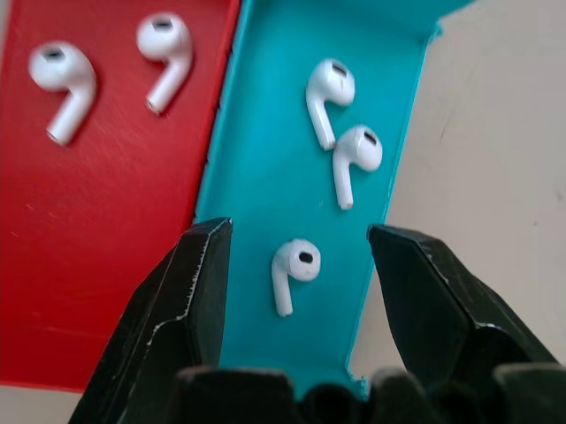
<question>Distance from the teal tray at pixel (264, 132) to the spot at pixel (177, 299)? Answer in centimetres.</question>
<answer>8.4</answer>
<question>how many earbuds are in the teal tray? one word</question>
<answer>Three</answer>
<question>How far does the camera sit from the spot at pixel (208, 94)? Answer in centimetres.</question>
<answer>12.5</answer>
<question>Please tell me the depth of the teal tray at pixel (264, 132) as seen from the camera. Answer in centimetres.</question>
<answer>13.2</answer>
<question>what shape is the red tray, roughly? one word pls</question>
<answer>Rectangular</answer>
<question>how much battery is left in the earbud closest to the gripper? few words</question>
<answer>Can't tell from the photo</answer>
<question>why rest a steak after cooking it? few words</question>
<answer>So it keeps its juices</answer>
<question>Of the spot at pixel (76, 67) and the spot at pixel (177, 299), which sits deeper in the scene?</question>
<answer>spot at pixel (76, 67)</answer>
